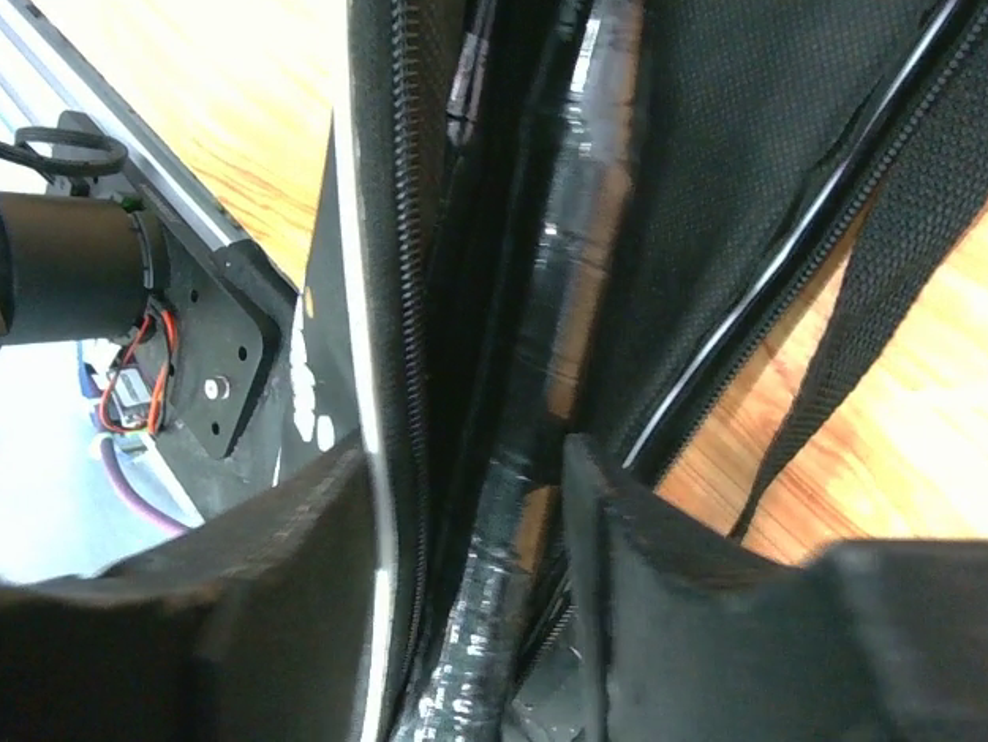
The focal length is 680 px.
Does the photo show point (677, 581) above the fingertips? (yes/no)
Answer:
no
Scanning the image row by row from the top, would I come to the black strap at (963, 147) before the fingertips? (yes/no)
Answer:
yes
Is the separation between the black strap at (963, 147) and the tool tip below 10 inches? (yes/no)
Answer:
yes
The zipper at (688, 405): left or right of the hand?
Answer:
right
